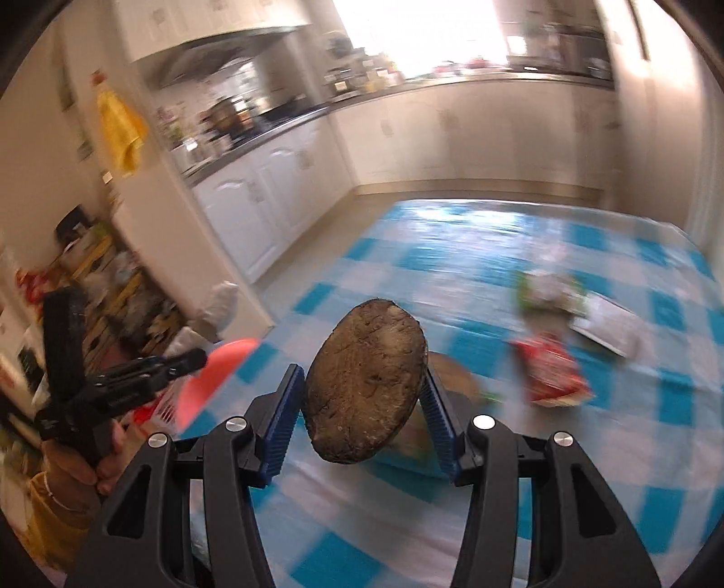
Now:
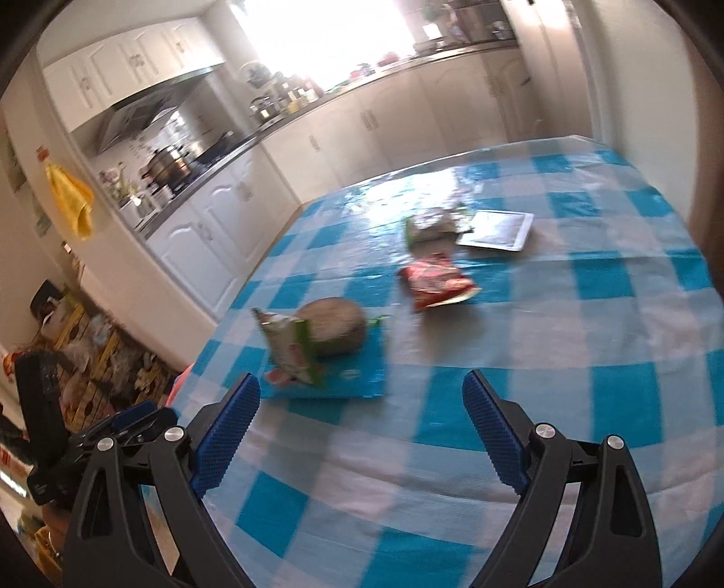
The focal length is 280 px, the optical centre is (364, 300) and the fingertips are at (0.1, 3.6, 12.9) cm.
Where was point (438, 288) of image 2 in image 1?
[558, 383]
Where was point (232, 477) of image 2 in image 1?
[289, 525]
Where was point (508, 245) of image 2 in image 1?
[615, 346]
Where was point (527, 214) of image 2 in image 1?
[632, 312]
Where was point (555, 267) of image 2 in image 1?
[645, 382]
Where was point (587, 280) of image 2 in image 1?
[664, 402]
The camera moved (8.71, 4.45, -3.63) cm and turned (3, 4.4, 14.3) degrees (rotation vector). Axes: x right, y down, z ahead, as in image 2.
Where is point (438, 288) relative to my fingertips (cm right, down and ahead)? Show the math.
Match in image 1: (558, 383)
Lens distortion: too large to triangulate
Estimated depth ≈ 21.2 cm
Right of the camera = (x − centre x) × depth ÷ focal length = (438 − 364) × 21.2 ÷ 280 = 5.6 cm
Down from the camera = (y − centre y) × depth ÷ focal length = (288 − 300) × 21.2 ÷ 280 = -0.9 cm
From the fingertips = (right, down, depth) − fingertips = (5.6, -0.9, 21.2) − (0.1, 3.6, 12.9) = (5.5, -4.5, 8.3) cm
Between the fingers? no
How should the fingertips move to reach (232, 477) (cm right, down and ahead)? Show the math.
Match in image 1: (289, 525)
Lens distortion: too large to triangulate
Estimated depth ≈ 18.2 cm
Right of the camera ≈ -11.1 cm
Down from the camera ≈ 15.0 cm
From the fingertips = (right, down, depth) − fingertips = (-11.1, 15.0, 18.2) − (0.1, 3.6, 12.9) = (-11.2, 11.4, 5.3) cm
Between the fingers? no
